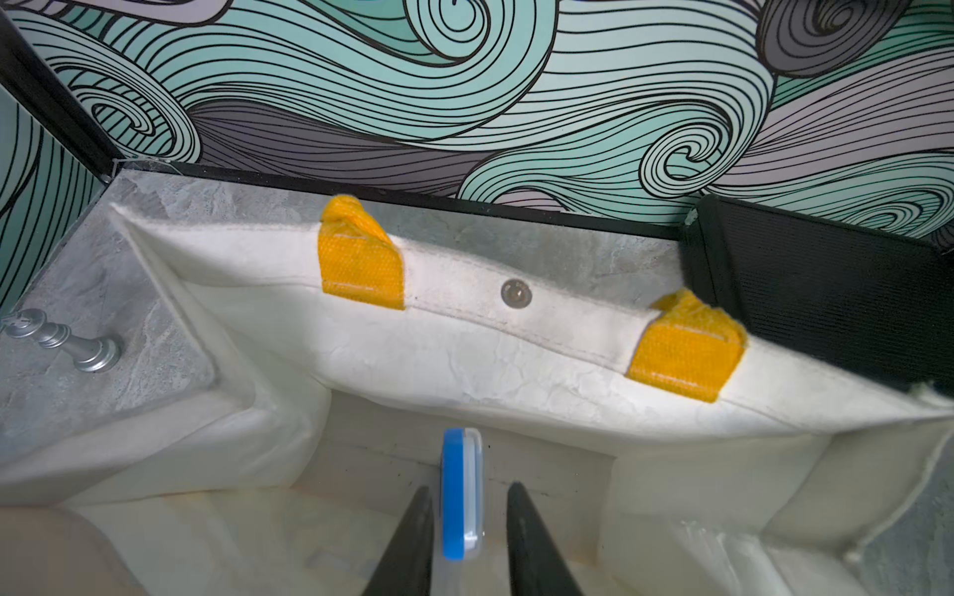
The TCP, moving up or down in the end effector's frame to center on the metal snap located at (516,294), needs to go 2.8cm up.
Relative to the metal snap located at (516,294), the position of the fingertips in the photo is lower.
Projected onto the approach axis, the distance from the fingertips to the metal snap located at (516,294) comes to 6.5cm.
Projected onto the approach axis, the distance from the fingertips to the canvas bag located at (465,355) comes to 7.1cm.
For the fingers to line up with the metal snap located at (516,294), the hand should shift 1.9cm right.
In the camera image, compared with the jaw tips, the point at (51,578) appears lower.
